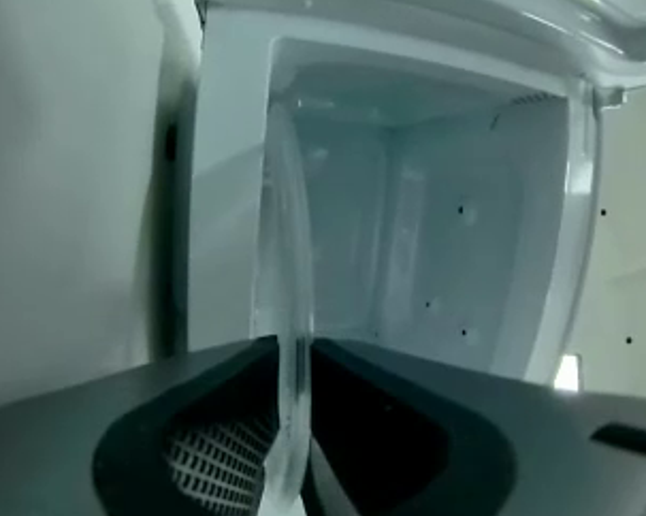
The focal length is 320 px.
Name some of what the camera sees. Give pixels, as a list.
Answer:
- clear glass turntable plate [291, 271]

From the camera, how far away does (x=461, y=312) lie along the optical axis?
0.287 meters

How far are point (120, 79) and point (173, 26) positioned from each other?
0.191ft

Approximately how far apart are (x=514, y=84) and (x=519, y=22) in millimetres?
59

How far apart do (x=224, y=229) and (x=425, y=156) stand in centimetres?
26.6

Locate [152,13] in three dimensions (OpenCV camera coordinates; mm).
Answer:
(-63, -87, 85)

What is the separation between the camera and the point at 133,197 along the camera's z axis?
0.105 meters

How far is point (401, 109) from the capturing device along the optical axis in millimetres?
273

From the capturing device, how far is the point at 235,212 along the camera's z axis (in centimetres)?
12.2

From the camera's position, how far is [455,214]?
0.975ft

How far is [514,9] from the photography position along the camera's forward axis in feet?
0.265

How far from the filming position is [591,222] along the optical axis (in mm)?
173

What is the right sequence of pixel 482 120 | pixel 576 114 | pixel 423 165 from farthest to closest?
1. pixel 423 165
2. pixel 482 120
3. pixel 576 114

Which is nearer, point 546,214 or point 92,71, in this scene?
point 92,71

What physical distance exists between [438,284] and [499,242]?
0.108 m

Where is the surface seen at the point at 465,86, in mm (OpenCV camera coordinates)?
(86, -96, 162)

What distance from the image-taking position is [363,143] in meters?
0.371

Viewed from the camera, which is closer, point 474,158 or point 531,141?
point 531,141
